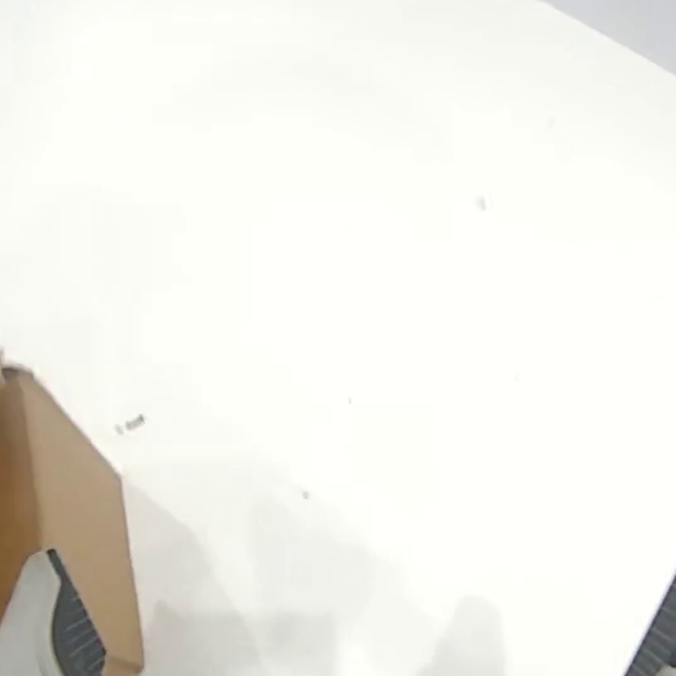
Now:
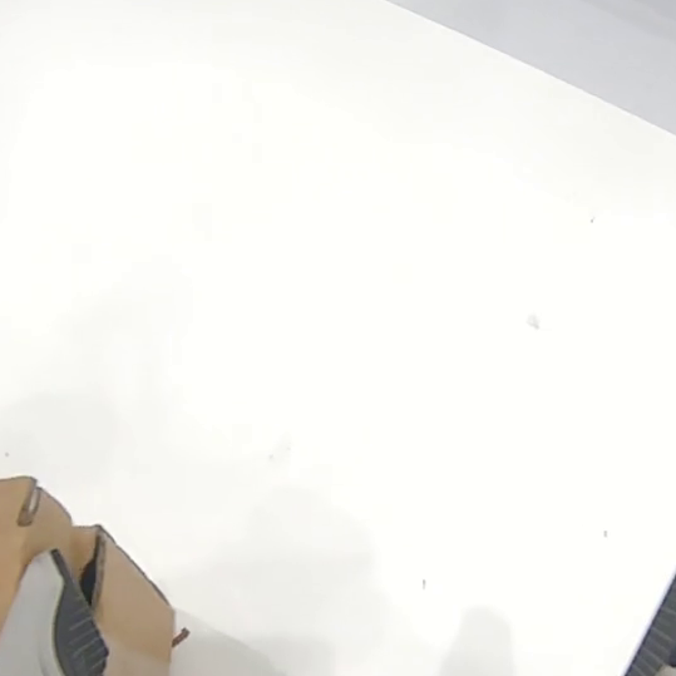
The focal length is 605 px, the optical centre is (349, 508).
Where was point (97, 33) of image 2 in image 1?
out of view
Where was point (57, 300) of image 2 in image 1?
[61, 154]
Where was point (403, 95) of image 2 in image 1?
[394, 5]
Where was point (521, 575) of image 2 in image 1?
[436, 405]
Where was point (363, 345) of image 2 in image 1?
[325, 210]
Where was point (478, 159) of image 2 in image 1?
[455, 64]
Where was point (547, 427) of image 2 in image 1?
[480, 290]
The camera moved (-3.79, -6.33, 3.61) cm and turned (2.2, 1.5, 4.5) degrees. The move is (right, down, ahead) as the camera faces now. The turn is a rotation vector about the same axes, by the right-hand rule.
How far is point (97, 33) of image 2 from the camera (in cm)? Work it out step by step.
Same point in image 1: out of view, so can't triangulate
Depth by eye ≈ 33.9 cm
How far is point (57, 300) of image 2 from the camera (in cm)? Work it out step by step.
Same point in image 1: (61, 154)
Lens distortion: too large to triangulate
Depth by eye ≈ 26.0 cm
